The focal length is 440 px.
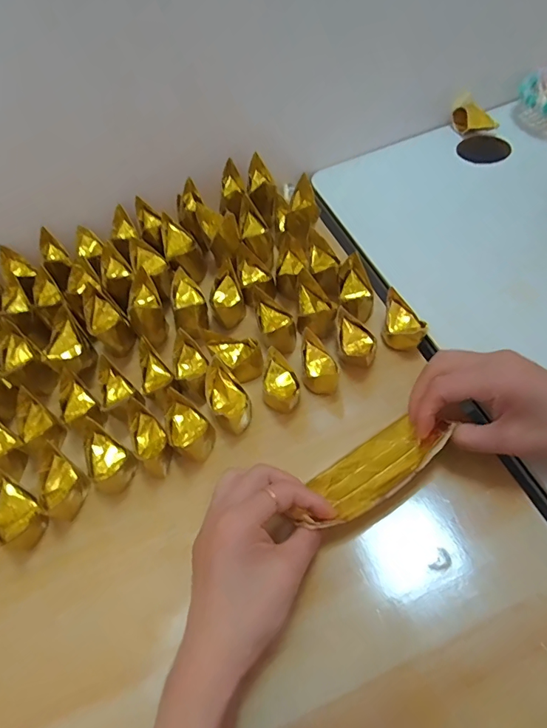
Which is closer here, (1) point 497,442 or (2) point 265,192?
(1) point 497,442

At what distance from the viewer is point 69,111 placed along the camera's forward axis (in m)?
0.49

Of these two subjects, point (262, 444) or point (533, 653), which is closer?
point (533, 653)

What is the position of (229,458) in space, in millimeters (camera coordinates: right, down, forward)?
(-37, 79, 364)

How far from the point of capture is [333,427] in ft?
1.22

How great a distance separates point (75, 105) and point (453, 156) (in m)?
0.44

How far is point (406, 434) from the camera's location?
32.3 cm

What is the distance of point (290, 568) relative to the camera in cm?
25.2

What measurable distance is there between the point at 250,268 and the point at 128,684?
351 millimetres

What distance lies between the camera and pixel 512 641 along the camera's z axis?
26.0 cm

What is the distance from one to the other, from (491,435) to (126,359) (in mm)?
330

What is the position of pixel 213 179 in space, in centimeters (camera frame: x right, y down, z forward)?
(-7.1, -22.0, 52.0)

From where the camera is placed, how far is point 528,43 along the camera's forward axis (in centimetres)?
44.6

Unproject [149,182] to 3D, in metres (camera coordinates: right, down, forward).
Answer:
(-0.150, -0.220, 0.526)

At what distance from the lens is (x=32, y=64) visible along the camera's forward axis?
0.47 m

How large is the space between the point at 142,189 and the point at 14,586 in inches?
16.98

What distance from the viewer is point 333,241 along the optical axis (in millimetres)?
481

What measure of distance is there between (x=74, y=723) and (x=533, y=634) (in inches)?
11.38

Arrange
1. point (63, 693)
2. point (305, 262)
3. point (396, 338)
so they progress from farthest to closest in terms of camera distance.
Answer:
1. point (305, 262)
2. point (396, 338)
3. point (63, 693)

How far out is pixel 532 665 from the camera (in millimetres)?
252

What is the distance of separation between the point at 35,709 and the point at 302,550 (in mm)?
202

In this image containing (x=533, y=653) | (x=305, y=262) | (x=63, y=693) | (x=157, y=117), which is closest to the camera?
(x=533, y=653)

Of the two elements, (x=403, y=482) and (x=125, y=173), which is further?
(x=125, y=173)
